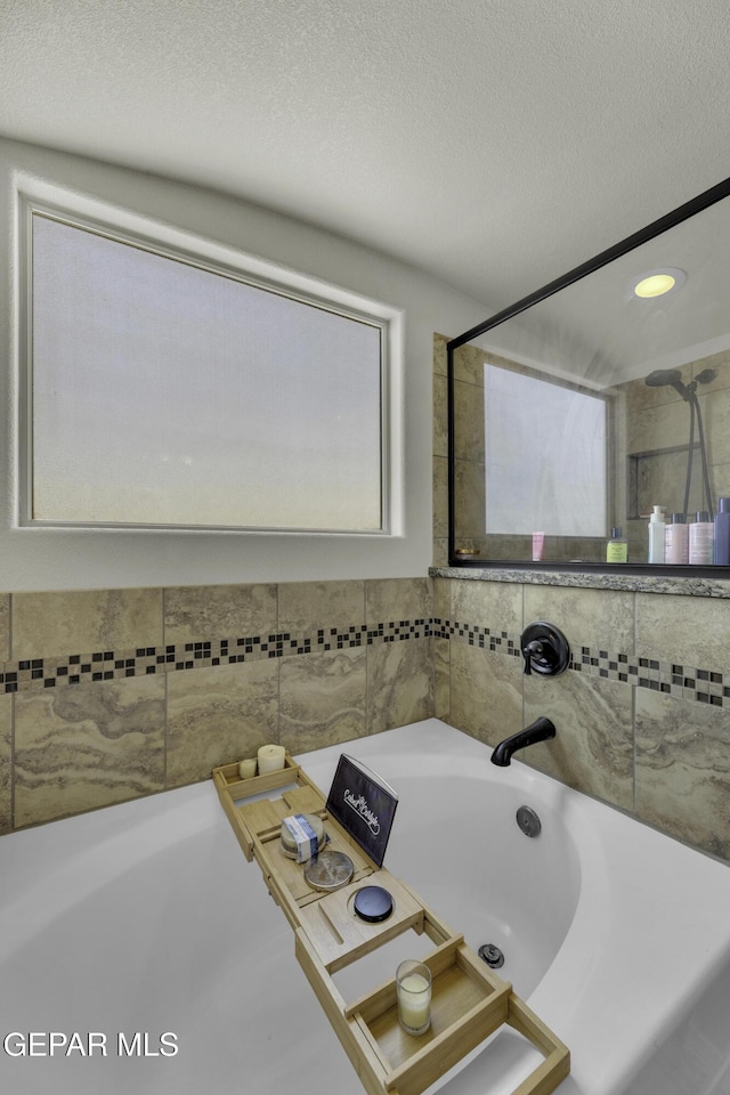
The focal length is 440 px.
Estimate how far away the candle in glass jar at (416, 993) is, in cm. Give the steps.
Opposite edges: (413, 960), (413, 1036)
Real size ≈ 11.3 cm
Apparent size = 1036 − 960 = 76 px
Distance from the camera = focal length × real size / apparent size = 440 × 11.3 / 76 = 65.4 cm
